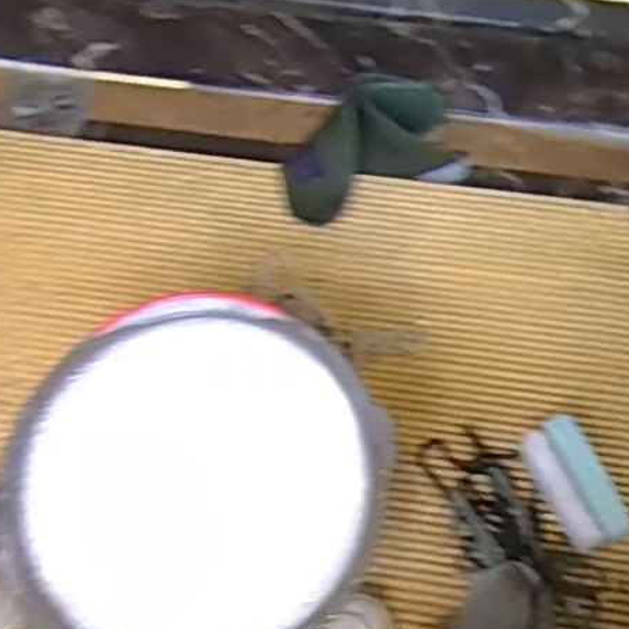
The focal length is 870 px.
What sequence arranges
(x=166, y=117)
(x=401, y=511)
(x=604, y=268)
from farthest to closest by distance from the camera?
(x=166, y=117) → (x=604, y=268) → (x=401, y=511)

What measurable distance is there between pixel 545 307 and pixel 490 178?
0.164 meters

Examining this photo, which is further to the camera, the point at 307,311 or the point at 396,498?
the point at 307,311

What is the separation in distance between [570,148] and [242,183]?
364 mm

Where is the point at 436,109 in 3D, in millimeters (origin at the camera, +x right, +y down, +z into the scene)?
(134, -223, 947)

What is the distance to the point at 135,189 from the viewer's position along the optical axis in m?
0.989

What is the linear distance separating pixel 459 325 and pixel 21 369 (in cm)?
44.9

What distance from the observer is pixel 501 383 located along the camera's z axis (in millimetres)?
841

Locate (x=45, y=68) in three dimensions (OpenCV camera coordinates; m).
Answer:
(-0.318, -0.294, 1.089)

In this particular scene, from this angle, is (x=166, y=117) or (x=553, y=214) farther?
(x=166, y=117)

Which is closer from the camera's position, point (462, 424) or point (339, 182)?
point (462, 424)

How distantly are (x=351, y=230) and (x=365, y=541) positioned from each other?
39.0 cm

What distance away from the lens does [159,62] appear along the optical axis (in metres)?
1.031

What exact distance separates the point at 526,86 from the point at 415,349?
306 millimetres

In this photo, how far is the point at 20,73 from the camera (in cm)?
109.1

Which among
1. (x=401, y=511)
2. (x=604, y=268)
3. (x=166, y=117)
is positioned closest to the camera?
(x=401, y=511)

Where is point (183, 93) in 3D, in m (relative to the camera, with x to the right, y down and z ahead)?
(-0.149, -0.255, 1.037)

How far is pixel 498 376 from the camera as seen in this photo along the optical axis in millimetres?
844

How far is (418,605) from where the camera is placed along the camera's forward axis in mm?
756

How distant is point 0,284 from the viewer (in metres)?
0.955

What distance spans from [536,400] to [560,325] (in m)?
0.086

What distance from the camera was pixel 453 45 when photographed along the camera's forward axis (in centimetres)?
87.3

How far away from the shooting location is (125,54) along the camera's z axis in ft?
3.368
